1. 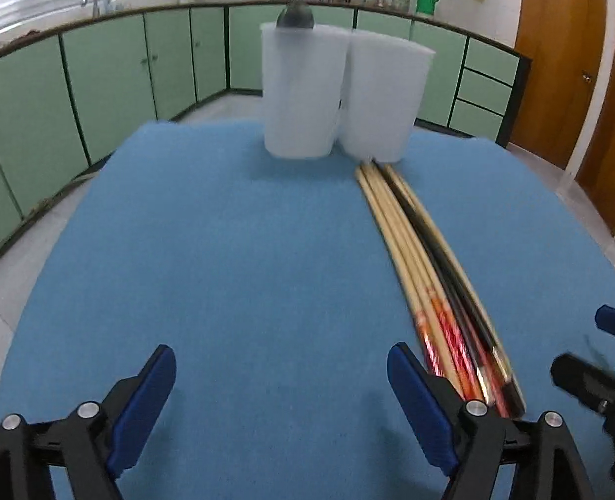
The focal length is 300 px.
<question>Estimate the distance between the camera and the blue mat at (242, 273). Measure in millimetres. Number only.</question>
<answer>174</answer>
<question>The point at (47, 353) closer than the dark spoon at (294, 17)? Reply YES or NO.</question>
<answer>YES</answer>
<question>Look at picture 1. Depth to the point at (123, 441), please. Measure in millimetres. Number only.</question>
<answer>57</answer>
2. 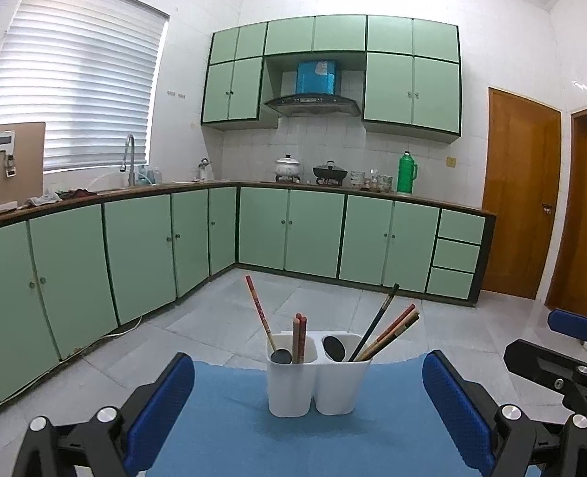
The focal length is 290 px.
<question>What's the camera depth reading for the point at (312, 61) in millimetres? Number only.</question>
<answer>2251</answer>
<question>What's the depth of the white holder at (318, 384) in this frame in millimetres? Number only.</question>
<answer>375</answer>
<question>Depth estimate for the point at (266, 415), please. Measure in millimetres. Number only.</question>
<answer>386</answer>
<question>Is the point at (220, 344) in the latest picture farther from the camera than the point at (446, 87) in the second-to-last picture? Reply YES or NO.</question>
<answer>NO</answer>
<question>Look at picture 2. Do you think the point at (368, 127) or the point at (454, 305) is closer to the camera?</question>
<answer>point at (454, 305)</answer>
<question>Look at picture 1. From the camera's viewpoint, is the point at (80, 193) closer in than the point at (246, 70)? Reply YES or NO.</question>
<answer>YES</answer>
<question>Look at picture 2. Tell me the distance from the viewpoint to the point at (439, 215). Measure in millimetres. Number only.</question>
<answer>1925</answer>
